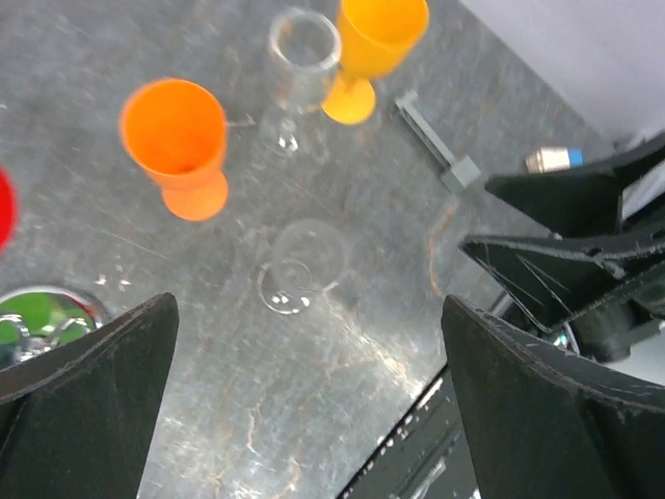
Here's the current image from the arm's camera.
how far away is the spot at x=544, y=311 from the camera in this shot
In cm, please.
29.9
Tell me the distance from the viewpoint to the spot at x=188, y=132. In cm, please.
42.2
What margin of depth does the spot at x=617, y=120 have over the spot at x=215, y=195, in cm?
13.0
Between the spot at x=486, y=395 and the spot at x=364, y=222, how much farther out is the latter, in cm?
43.9
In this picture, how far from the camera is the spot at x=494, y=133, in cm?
61.0
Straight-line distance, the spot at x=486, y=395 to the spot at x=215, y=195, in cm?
45.4
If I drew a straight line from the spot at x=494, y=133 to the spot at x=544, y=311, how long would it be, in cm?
37.6
